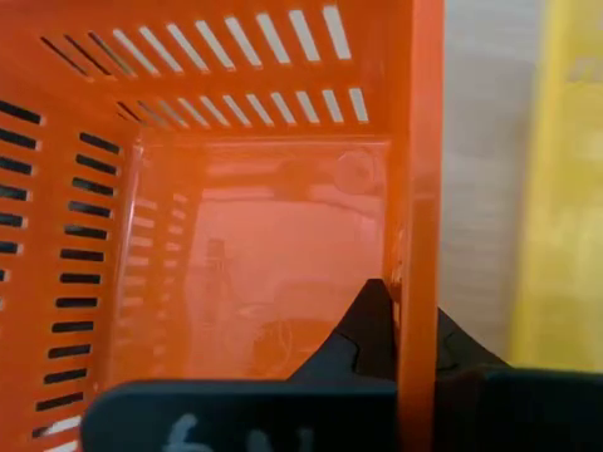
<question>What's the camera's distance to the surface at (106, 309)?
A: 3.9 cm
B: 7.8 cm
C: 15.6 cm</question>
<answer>C: 15.6 cm</answer>
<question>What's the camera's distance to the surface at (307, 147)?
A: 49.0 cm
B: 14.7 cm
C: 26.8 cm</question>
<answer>B: 14.7 cm</answer>
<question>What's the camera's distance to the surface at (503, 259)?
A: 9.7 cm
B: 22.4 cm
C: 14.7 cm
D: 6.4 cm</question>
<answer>C: 14.7 cm</answer>
